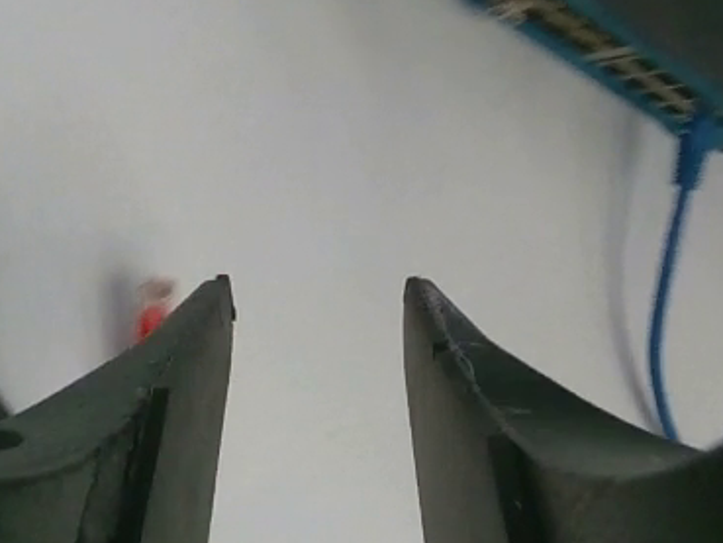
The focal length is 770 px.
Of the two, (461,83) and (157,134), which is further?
(461,83)

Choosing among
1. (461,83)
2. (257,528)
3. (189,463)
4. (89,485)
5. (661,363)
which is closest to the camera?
(89,485)

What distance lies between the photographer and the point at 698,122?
327 mm

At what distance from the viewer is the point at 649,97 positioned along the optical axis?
33.0 centimetres

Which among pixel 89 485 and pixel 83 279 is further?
pixel 83 279

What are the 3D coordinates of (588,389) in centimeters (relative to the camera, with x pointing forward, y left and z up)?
(34.0, -9.8, -5.0)

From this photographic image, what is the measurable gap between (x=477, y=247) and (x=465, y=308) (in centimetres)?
2.4

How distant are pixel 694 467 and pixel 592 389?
0.314 meters

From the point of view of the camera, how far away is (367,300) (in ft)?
0.893

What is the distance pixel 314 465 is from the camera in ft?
0.868

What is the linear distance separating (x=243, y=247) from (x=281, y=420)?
5.9 centimetres

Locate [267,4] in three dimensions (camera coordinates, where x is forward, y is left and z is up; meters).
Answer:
(0.244, 0.031, 0.087)

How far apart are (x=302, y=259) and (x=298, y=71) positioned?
0.063 m

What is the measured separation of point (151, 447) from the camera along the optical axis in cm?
8.0

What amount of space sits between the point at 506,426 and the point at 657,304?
0.277 meters

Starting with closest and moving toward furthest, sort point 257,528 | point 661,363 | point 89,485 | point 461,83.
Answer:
point 89,485
point 257,528
point 461,83
point 661,363

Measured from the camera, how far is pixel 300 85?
0.827ft

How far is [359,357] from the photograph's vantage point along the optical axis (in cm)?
27.2

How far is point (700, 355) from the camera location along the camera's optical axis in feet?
1.258

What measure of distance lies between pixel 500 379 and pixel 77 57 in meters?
0.168

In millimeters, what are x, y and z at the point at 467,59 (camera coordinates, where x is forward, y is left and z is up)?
(291, -41, 82)

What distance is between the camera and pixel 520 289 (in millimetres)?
313

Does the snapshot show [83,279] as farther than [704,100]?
No
